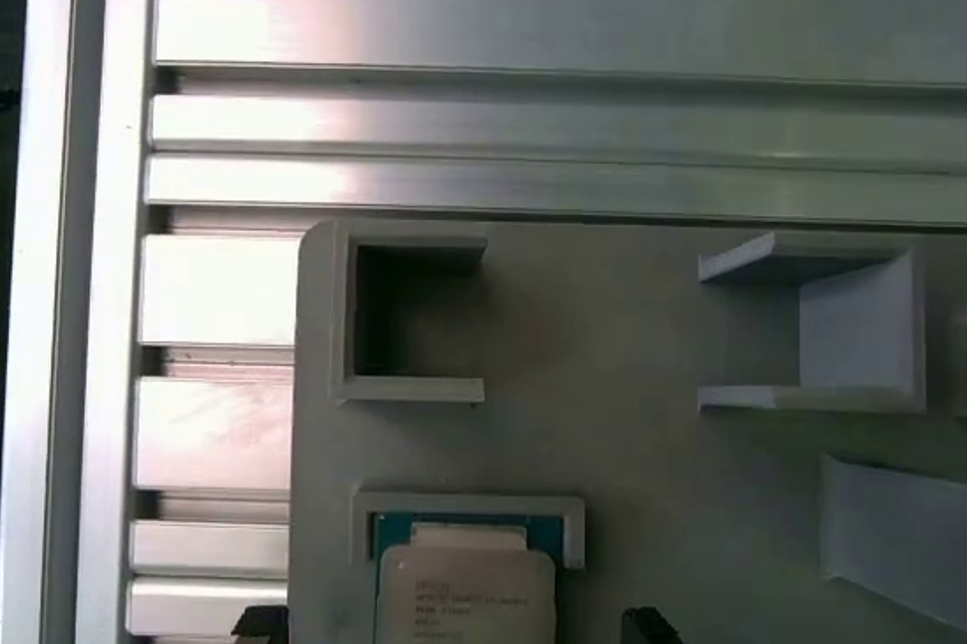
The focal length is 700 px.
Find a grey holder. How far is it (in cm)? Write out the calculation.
Pixel: (858, 292)
Edges: (811, 408), (814, 235)
Apparent span = sqrt((814 - 811)^2 + (408 - 235)^2) = 173 px
Actual span ≈ 3.7 cm
Distance = focal length * actual span / apparent span = 700 * 3.7 / 173 = 15.0 cm
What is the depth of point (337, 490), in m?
0.18
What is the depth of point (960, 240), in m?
0.19
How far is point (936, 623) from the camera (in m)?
0.18
